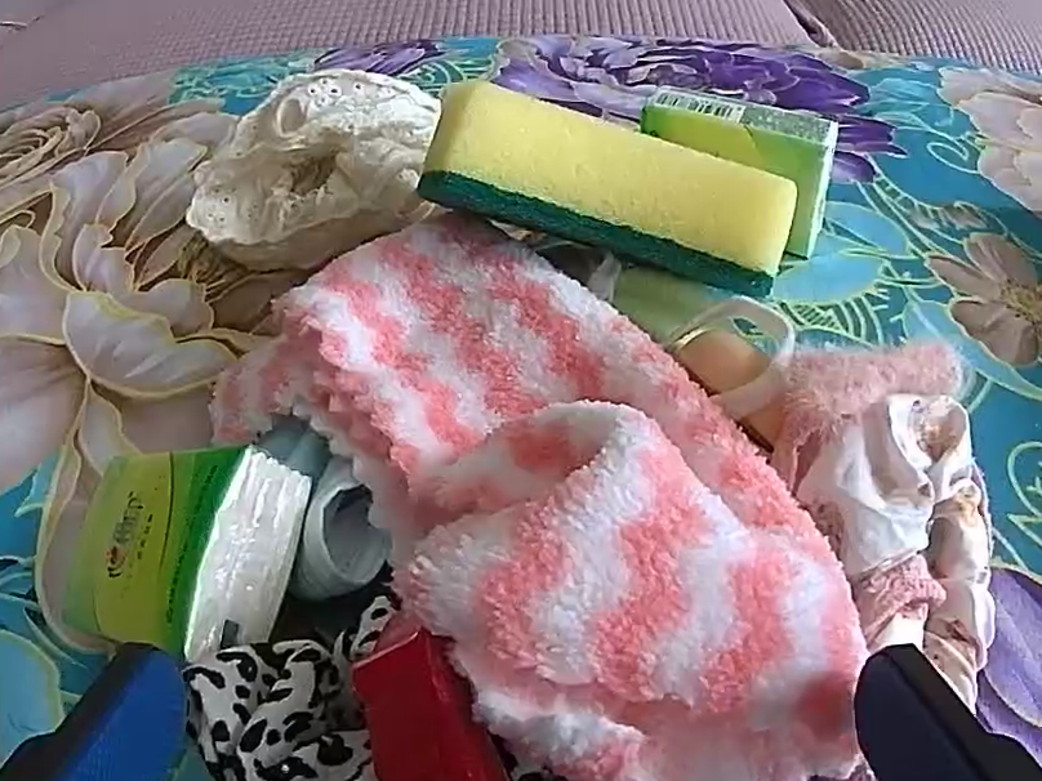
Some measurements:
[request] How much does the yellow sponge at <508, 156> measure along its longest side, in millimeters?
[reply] Maybe 91 millimeters.
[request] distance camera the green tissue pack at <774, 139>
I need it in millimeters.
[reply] Maybe 231 millimeters.
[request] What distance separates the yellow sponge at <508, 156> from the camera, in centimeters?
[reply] The camera is 18.9 centimeters from the yellow sponge at <508, 156>.
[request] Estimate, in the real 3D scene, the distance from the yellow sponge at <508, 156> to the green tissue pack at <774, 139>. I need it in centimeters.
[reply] I get 9.7 centimeters.
